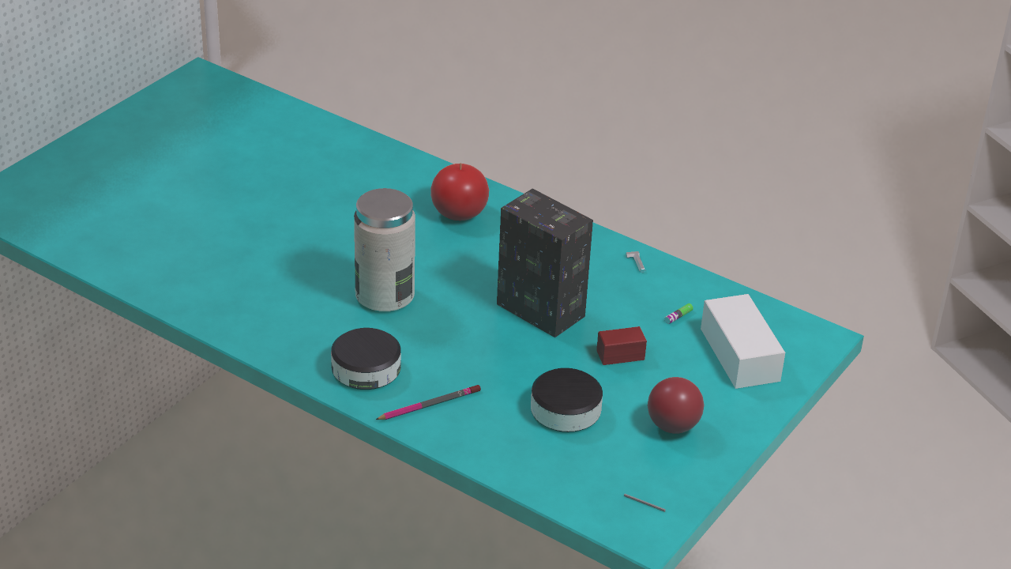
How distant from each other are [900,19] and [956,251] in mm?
1287

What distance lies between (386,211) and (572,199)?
144.6 cm

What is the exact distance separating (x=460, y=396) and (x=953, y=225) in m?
1.754

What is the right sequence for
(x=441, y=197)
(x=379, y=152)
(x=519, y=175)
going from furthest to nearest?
(x=519, y=175), (x=379, y=152), (x=441, y=197)

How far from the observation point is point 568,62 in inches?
160.42

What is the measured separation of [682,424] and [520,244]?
1.031ft

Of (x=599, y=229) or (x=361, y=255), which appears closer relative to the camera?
(x=361, y=255)

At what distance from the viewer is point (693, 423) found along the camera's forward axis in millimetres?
2106

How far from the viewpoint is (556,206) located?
7.328 feet

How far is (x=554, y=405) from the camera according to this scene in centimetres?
211.4

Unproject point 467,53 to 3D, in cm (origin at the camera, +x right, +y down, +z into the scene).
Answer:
(-8.7, -52.7, 409.1)

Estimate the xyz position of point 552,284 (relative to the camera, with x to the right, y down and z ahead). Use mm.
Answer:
(58, 0, 2227)

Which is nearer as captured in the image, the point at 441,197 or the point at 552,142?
the point at 441,197

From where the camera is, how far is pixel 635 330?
7.336ft

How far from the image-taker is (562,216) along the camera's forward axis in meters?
2.218

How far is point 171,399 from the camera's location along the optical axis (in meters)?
3.081

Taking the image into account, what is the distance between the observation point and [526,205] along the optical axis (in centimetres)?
223.2
